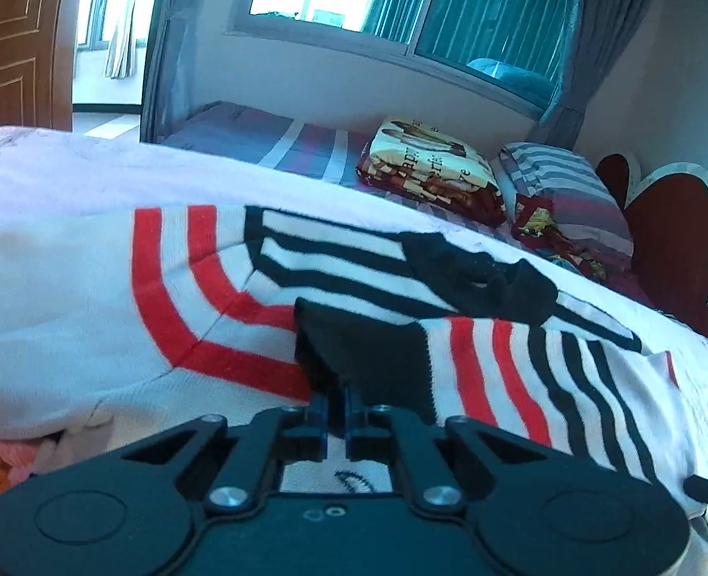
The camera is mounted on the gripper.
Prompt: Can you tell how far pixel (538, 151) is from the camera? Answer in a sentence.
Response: From where the picture was taken, pixel (538, 151) is about 1.34 m away.

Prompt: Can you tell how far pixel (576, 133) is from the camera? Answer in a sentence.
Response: From where the picture was taken, pixel (576, 133) is about 1.46 m away.

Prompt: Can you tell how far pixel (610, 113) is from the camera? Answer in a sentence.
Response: From where the picture was taken, pixel (610, 113) is about 1.37 m away.

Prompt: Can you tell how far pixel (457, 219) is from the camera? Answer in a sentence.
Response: From where the picture was taken, pixel (457, 219) is about 1.08 m away.

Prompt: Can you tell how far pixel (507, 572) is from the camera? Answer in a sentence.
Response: From where the picture was taken, pixel (507, 572) is about 0.04 m away.

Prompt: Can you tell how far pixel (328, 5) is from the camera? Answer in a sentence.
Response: From where the picture was taken, pixel (328, 5) is about 1.44 m away.

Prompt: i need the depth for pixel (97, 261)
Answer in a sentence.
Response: From the viewpoint of this photo, pixel (97, 261) is 0.18 m away.

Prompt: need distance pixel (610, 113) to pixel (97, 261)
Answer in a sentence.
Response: From pixel (610, 113) to pixel (97, 261) it is 2.13 m.

